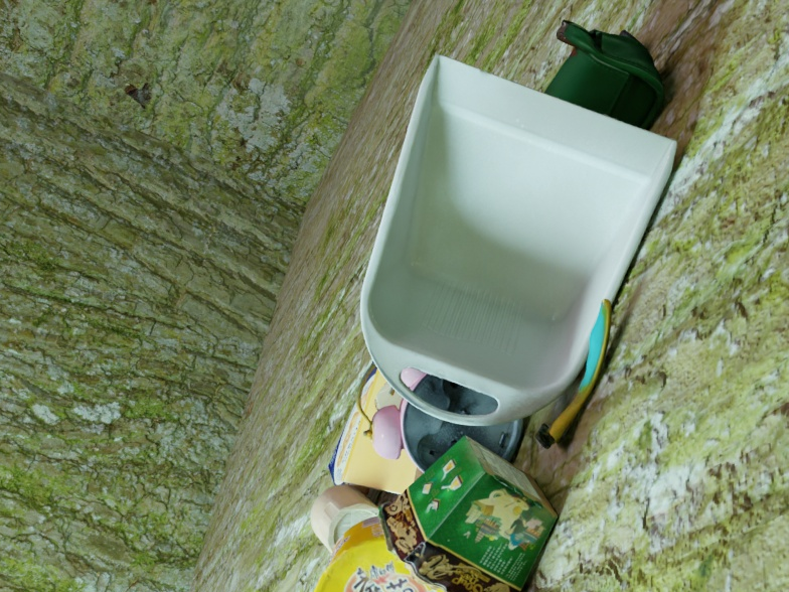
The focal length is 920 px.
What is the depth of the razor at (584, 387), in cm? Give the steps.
Edges: (611, 303), (541, 446)
True span across the view ≈ 13.2 cm
Span in pixels = √((611 - 541)² + (446 - 303)²) = 159 px
Distance from the camera = focal length · true span / span in pixels = 920 · 13.2 / 159 = 76.4 cm
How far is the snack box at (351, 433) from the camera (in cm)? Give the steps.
Edges: (371, 363), (371, 488)
True span across the view ≈ 17.7 cm
Span in pixels = 488 - 363 = 125 px
Distance from the camera = focal length · true span / span in pixels = 920 · 17.7 / 125 = 130.3 cm
